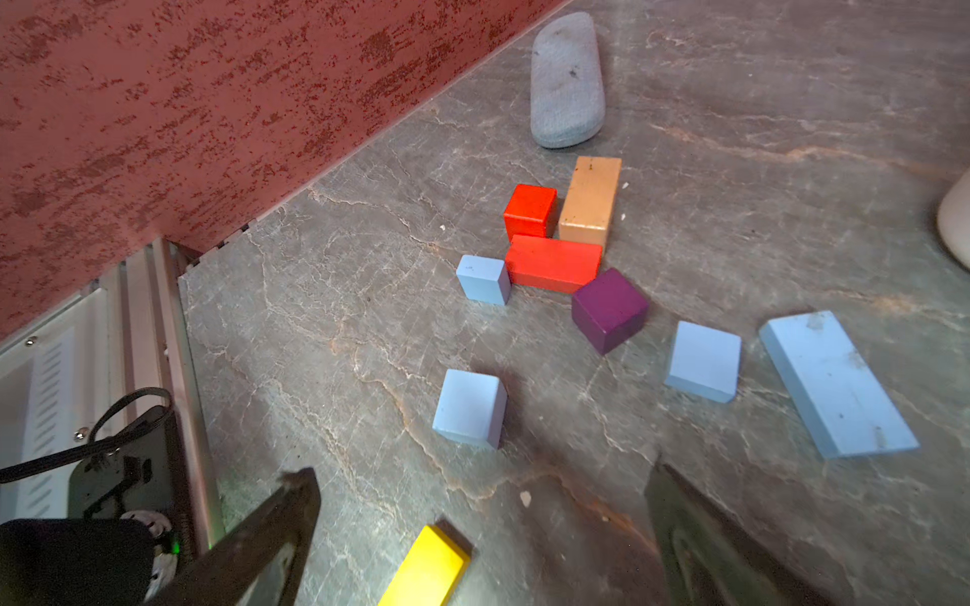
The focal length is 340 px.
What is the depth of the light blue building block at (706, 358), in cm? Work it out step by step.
Physical span ≈ 3.3 cm
Opposite edges: (697, 395), (714, 329)
Span in the image = sqrt((714 - 697)^2 + (395 - 329)^2) = 68 px
Distance from the camera = focal length * physical span / span in the image = 340 * 3.3 / 68 = 16.5 cm
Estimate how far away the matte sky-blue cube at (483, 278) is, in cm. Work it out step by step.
Physical span ≈ 2.9 cm
Opposite edges: (480, 300), (487, 257)
Span in the image = sqrt((487 - 480)^2 + (300 - 257)^2) = 44 px
Distance from the camera = focal length * physical span / span in the image = 340 * 2.9 / 44 = 22.4 cm
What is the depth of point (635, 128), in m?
0.283
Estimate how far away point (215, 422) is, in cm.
23.8
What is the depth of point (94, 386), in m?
0.280
